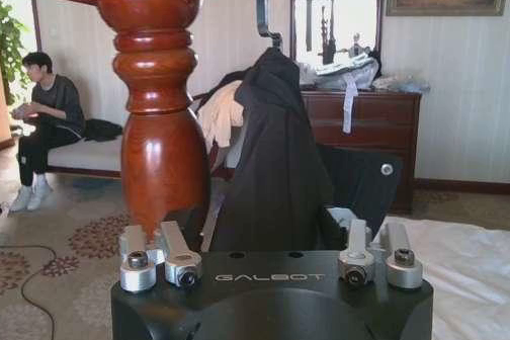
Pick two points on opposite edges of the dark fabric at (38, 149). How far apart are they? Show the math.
Physical size ≈ 44.5 cm
Opposite edges: (19, 168), (61, 128)
Apparent size = sqrt((61 - 19)^2 + (168 - 128)^2) = 58 px
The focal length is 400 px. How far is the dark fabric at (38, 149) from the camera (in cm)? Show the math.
Depth = focal length * physical size / apparent size = 400 * 44.5 / 58 = 306.9 cm
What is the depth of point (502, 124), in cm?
310.1
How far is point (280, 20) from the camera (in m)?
3.25
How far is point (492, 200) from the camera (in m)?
3.11
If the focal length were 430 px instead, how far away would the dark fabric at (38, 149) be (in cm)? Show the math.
Depth = focal length * physical size / apparent size = 430 * 44.5 / 58 = 329.9 cm
